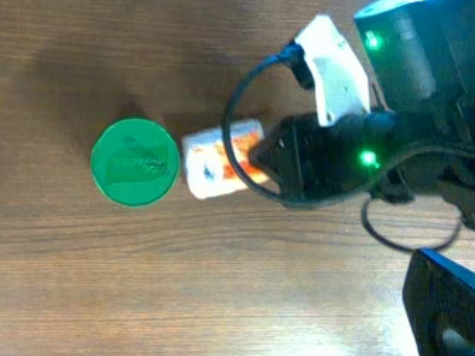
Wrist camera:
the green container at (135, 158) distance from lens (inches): 13.4
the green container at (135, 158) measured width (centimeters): 6.5
